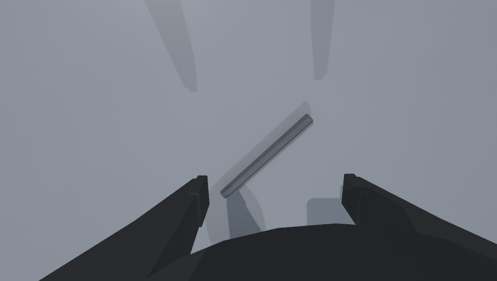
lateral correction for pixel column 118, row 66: left
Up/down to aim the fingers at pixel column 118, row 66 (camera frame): up
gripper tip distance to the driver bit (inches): 1.3
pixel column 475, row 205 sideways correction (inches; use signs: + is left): -6.0
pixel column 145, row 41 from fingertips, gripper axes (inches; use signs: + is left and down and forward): [3.1, -3.1, 1.5]
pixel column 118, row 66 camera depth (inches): 5.8
